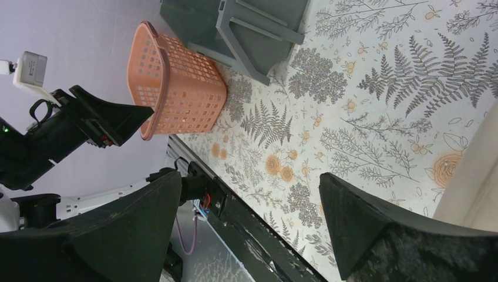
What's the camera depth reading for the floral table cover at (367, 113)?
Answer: 36.1 centimetres
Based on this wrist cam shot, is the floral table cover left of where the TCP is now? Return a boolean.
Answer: false
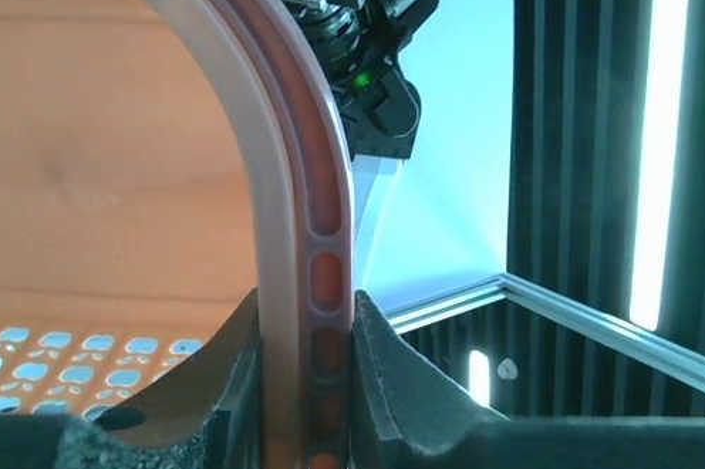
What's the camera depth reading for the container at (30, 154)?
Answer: 23.8 centimetres
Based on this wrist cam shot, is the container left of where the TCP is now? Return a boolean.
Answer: true
